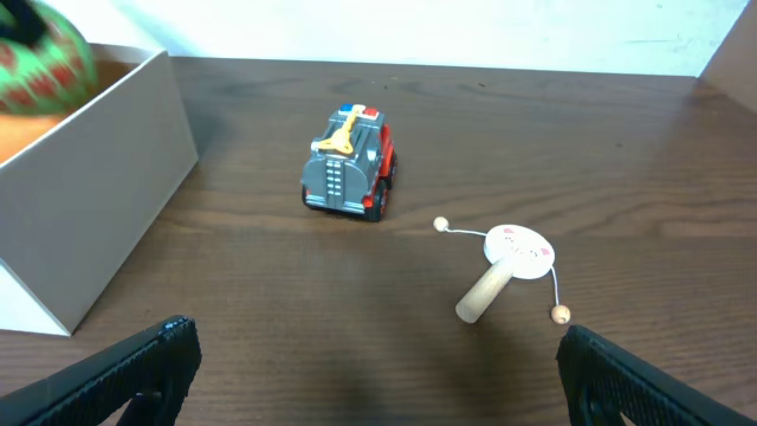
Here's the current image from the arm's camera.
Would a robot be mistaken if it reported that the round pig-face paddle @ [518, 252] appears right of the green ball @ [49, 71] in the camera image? no
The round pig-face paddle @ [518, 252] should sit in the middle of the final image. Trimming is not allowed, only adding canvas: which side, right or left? right
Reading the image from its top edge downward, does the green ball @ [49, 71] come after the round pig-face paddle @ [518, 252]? no
